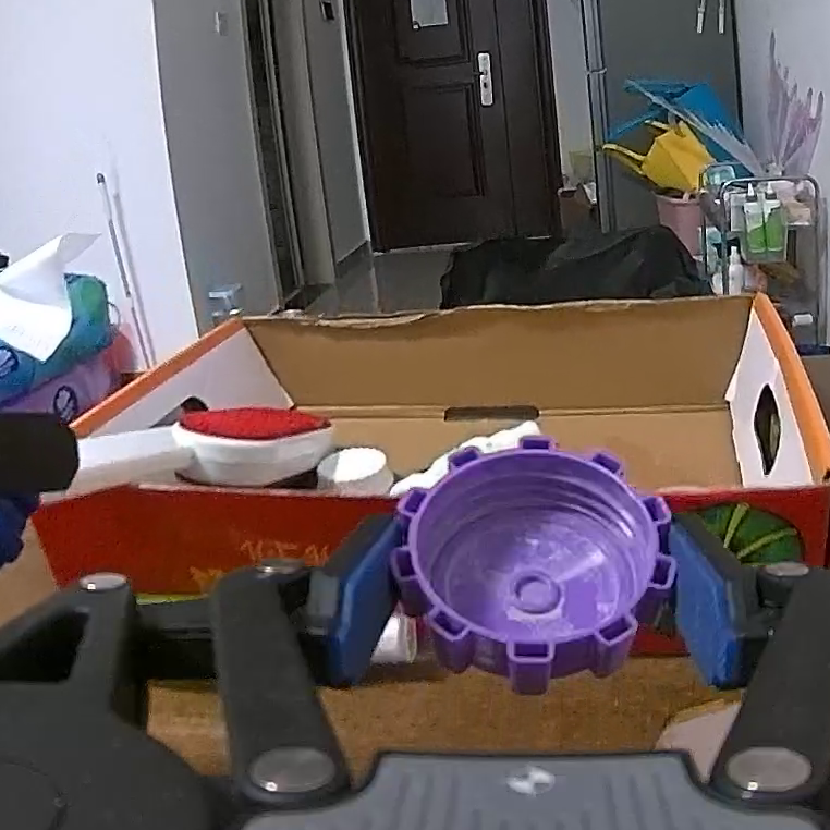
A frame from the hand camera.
Which of the image's two halves, right or left, should you print if you want the part of the box located at (794, 394) in the print?
right
If every pixel's x were replaced by width minus x, which side would the box located at (794, 394) land on, left or right?
left
